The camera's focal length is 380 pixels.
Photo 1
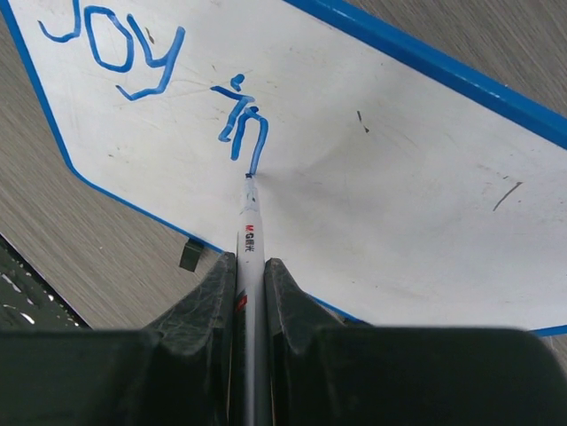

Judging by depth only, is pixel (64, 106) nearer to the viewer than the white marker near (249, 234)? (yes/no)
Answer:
no
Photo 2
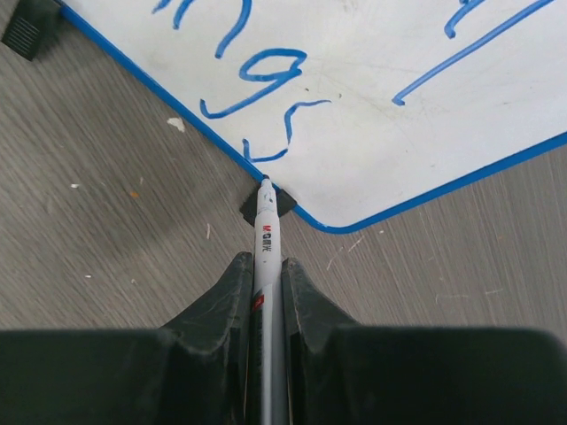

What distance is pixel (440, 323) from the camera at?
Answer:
350 millimeters
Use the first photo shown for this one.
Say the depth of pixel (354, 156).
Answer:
152 millimeters
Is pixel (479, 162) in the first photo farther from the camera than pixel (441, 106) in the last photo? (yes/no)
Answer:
no
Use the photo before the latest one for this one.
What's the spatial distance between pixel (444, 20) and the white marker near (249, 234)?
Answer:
240 millimeters
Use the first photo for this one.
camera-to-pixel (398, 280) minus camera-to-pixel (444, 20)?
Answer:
-64 millimeters
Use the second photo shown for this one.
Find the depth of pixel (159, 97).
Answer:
188 millimeters
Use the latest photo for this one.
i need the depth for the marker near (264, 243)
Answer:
140 millimeters
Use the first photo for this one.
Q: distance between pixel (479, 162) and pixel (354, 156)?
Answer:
43 millimeters
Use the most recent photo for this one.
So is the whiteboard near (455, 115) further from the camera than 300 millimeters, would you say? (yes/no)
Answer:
no
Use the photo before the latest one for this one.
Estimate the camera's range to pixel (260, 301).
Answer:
116 millimeters
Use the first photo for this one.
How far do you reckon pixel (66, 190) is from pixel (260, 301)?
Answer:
252 millimeters
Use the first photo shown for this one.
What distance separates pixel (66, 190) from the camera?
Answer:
298 millimeters
